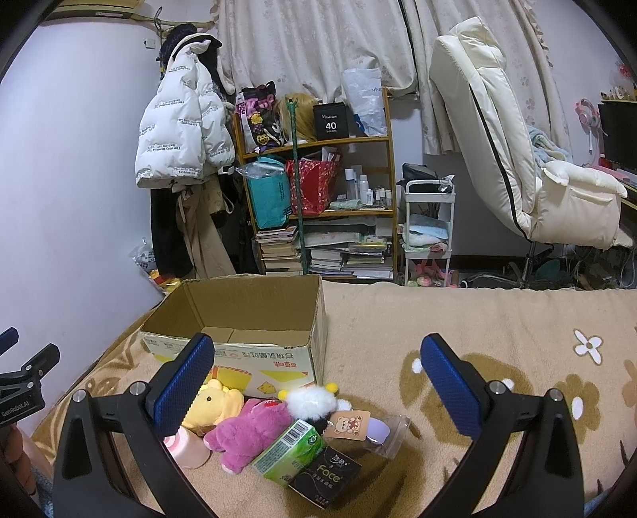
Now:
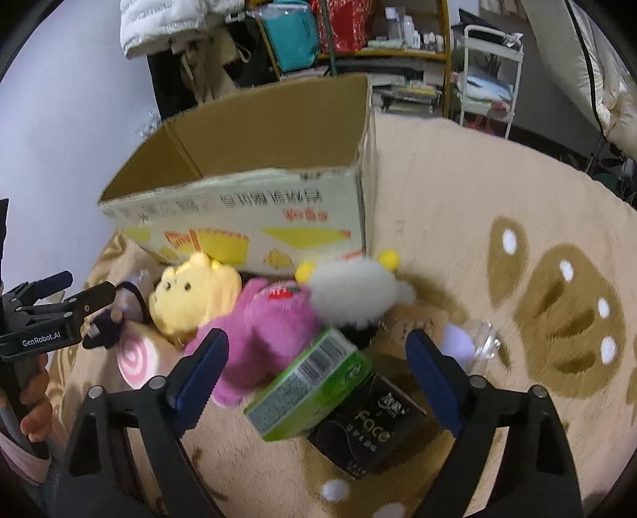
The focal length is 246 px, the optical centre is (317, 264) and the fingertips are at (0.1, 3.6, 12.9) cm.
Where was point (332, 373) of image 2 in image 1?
[301, 438]
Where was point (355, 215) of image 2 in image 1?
[309, 364]
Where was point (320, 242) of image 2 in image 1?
[291, 378]
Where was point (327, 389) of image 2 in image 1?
[299, 448]
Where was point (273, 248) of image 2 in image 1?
[265, 381]
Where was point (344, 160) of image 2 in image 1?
[302, 342]
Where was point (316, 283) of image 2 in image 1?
[289, 399]
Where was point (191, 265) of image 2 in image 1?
[209, 386]
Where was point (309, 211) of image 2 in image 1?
[287, 362]
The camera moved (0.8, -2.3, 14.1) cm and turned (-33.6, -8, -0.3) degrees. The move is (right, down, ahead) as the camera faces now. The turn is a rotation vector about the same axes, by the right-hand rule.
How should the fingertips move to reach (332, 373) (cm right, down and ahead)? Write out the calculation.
In image 1: (301, 438)
Lens distortion: too large to triangulate
Depth ≈ 11.8 cm
Right of the camera ≈ 0.8 cm
Down from the camera ≈ 5.6 cm
Offset = (right, down, depth) - fingertips = (0.8, 5.6, 11.8) - (0.1, 3.6, 12.9) = (0.7, 2.0, -1.1) cm
Is that point where the fingertips would close? maybe
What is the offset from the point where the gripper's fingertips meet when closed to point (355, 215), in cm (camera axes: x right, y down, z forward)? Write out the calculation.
In image 1: (309, 364)
Lens distortion: too large to triangulate
Depth ≈ 12.3 cm
Right of the camera = (x - centre x) * depth / focal length = (355 - 317) * 12.3 / 246 = 1.9 cm
Down from the camera = (y - centre y) * depth / focal length = (215 - 264) * 12.3 / 246 = -2.5 cm
Offset = (right, down, depth) - fingertips = (1.9, -2.5, 12.3) - (0.1, 3.6, 12.9) = (1.8, -6.1, -0.6) cm
Is that point where the fingertips would close? no
